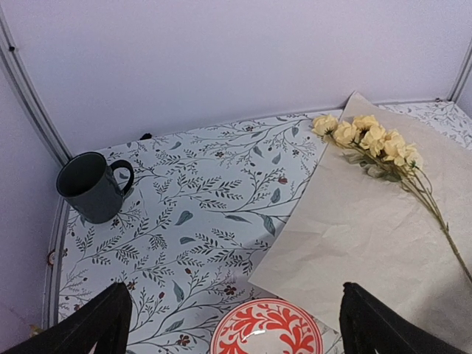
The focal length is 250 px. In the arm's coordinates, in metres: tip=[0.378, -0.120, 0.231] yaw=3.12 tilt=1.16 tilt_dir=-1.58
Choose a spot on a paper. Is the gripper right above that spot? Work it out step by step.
Paper: at (356, 228)
Going straight down, the gripper lands at: (239, 336)
Offset right in the picture: about 0.179 m
Offset up in the picture: about 0.143 m
Picture right, in the arm's axes = (cos(yaw), sin(yaw)) = (cos(3.12), sin(3.12)) = (-1.000, 0.022)
Picture up, in the arm's axes = (-sin(yaw), cos(yaw)) = (-0.022, -1.000)
Move = offset right * picture right + offset up * picture up = 0.179 * (-1.000, 0.022) + 0.143 * (-0.022, -1.000) = (-0.182, -0.139) m
Goal = tip + move = (0.378, -0.120) + (-0.182, -0.139) = (0.196, -0.259) m
Distance to move = sqrt((-0.182)^2 + (-0.139)^2) = 0.229 m
Lined up (within 0.02 m)? 0.229 >= 0.02, so no
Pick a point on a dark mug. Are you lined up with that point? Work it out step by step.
Dark mug: at (85, 182)
Going straight down, the gripper lands at: (239, 336)
Offset right in the picture: about -0.257 m
Offset up in the picture: about 0.212 m
Picture right, in the arm's axes = (cos(yaw), sin(yaw)) = (cos(3.12), sin(3.12)) = (-1.000, 0.022)
Picture up, in the arm's axes = (-sin(yaw), cos(yaw)) = (-0.022, -1.000)
Move = offset right * picture right + offset up * picture up = -0.257 * (-1.000, 0.022) + 0.212 * (-0.022, -1.000) = (0.252, -0.218) m
Goal = tip + move = (0.378, -0.120) + (0.252, -0.218) = (0.630, -0.338) m
Distance to move = sqrt(0.252^2 + (-0.218)^2) = 0.333 m
Lined up (within 0.02 m)? 0.333 >= 0.02, so no
